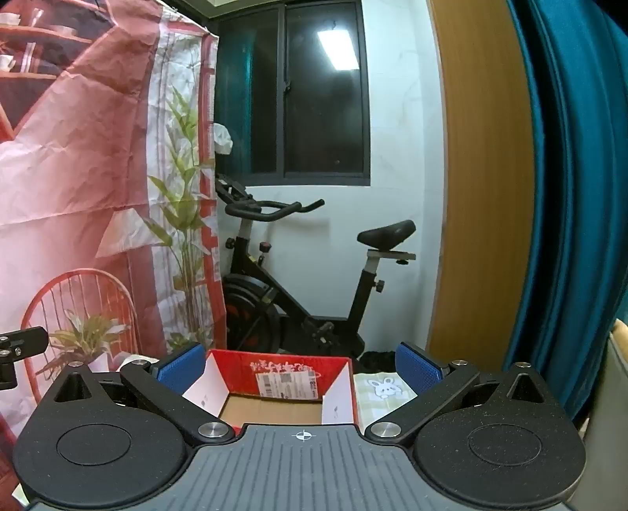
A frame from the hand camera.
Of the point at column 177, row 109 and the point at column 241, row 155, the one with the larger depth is the point at column 241, row 155.
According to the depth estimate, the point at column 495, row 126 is 64.2 cm from the camera.
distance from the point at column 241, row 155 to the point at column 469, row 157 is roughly 137.1 cm
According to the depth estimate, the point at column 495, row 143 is 65.7 cm from the camera.
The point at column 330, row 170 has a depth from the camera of 154.1 cm.
